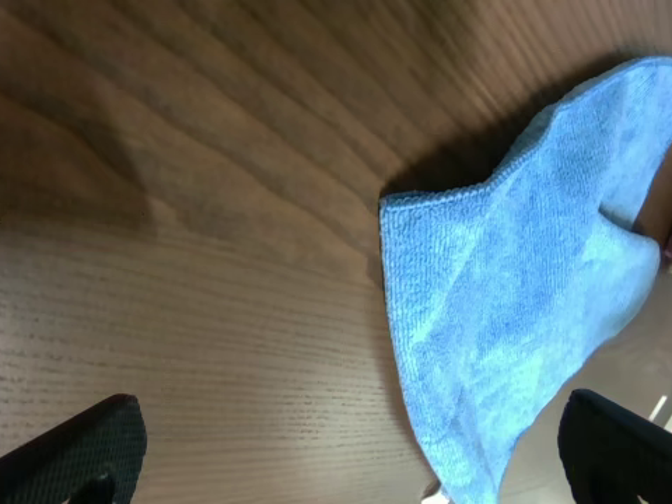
Is the blue cloth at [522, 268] less than 10 inches from the gripper's fingertips? Yes.
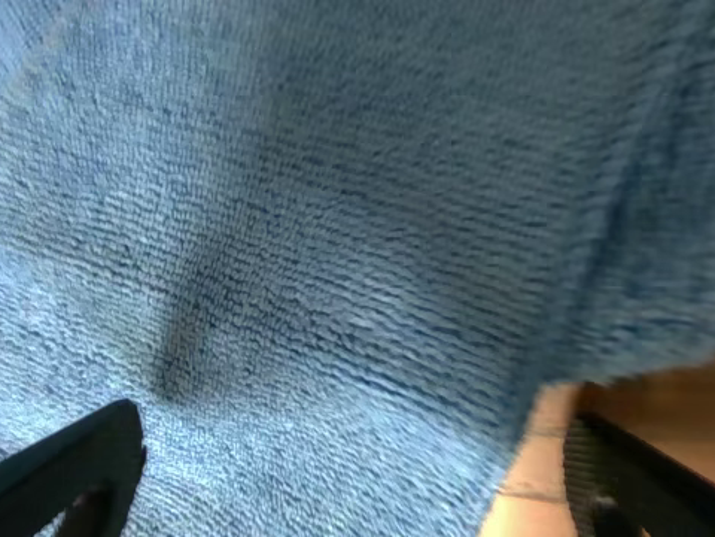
Is the blue cloth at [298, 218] less than 0.8 inches from the gripper's fingertips? No.
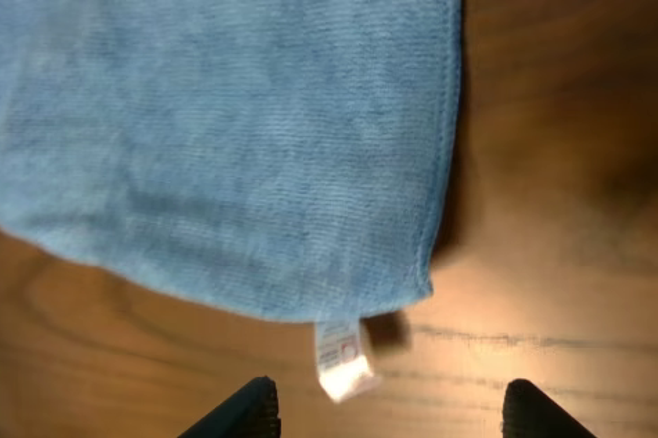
Is the blue cloth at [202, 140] less than 3 inches from the gripper's fingertips? No.
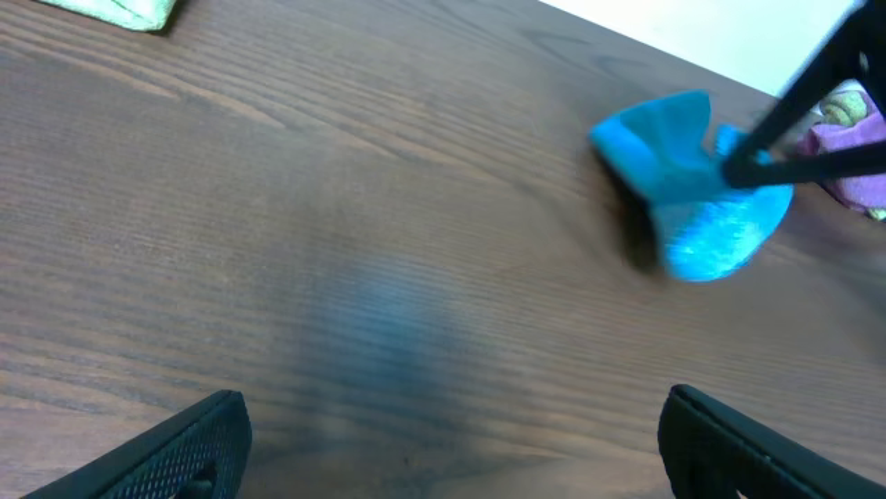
Is the blue cloth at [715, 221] less than 20 inches from the gripper's fingertips? Yes.
